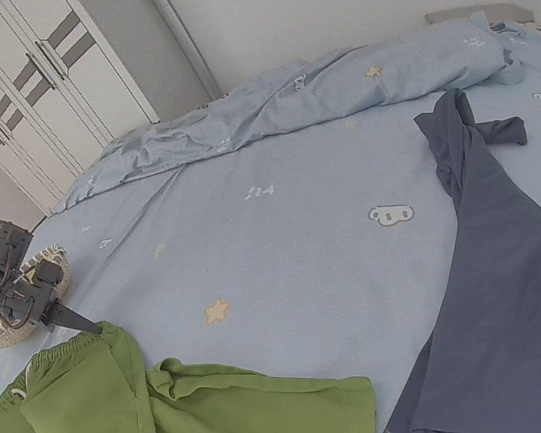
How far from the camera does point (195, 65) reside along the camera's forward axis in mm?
1709

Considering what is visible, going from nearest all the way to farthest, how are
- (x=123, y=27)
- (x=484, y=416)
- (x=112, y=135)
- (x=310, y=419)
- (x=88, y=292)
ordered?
1. (x=484, y=416)
2. (x=310, y=419)
3. (x=88, y=292)
4. (x=123, y=27)
5. (x=112, y=135)

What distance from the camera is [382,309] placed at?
10.83 inches

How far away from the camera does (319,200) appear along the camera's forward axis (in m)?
0.449

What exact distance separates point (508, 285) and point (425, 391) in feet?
0.341

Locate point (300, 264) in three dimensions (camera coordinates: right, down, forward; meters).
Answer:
(0.035, 0.054, 0.362)

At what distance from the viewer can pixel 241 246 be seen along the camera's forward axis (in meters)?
0.433

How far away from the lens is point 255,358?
279 mm

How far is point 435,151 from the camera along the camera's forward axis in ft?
1.316

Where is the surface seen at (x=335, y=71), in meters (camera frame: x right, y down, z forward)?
(0.151, -0.334, 0.711)

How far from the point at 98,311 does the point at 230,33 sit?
1.586 m

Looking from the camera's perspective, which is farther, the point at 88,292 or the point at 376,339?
the point at 88,292

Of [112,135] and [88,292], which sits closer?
[88,292]

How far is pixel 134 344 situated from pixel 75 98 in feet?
5.110

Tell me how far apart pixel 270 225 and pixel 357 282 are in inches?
6.68

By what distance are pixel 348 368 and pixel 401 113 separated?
497mm

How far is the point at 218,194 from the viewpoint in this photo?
0.593 metres

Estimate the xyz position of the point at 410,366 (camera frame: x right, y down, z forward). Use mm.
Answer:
(116, 113, 222)

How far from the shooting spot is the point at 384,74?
0.617m

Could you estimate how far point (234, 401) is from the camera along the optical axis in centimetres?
24.4

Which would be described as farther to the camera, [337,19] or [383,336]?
[337,19]

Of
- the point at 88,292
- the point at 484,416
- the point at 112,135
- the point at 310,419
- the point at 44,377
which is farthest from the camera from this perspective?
the point at 112,135

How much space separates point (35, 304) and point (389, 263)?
17.44 inches
